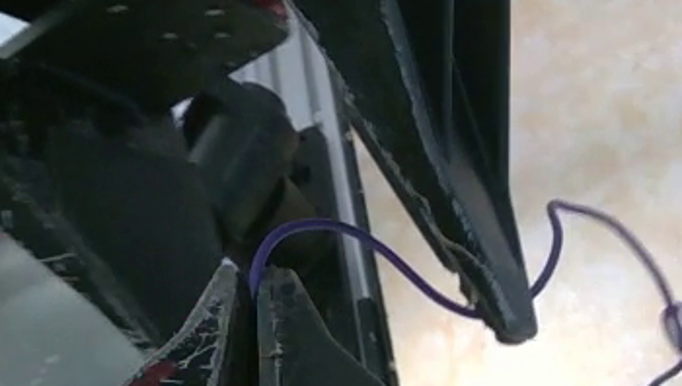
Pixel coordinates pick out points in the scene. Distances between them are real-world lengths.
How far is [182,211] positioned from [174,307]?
26mm

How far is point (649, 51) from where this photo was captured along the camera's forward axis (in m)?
0.52

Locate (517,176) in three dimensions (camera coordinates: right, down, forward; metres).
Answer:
(0.105, -0.010, 0.517)

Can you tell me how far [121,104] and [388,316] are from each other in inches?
13.22

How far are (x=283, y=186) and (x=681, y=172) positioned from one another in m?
0.22

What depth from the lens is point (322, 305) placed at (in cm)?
52.5

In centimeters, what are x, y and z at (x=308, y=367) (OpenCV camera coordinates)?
(-0.4, 2.0, 9.6)

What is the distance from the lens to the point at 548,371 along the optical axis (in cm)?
44.0

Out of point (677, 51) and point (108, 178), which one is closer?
point (108, 178)

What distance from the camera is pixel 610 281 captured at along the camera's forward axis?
45.1 cm

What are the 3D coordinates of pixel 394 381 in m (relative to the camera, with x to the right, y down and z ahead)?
(0.029, 0.104, 0.476)

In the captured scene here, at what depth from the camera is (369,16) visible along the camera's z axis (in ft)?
0.41

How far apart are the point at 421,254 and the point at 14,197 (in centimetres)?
38.1

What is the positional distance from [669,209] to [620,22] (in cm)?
14.5

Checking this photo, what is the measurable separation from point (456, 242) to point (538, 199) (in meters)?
0.37

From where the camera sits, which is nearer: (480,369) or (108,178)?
(108,178)

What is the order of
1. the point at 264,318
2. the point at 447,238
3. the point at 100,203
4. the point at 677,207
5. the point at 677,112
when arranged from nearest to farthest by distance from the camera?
the point at 264,318, the point at 447,238, the point at 100,203, the point at 677,207, the point at 677,112

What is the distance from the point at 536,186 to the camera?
19.91 inches

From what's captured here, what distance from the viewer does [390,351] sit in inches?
19.23

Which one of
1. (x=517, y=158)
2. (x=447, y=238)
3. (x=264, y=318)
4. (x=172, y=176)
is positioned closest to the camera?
(x=264, y=318)

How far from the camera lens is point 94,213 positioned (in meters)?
0.17

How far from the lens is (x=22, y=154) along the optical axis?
0.15 metres

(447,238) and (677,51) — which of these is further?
(677,51)
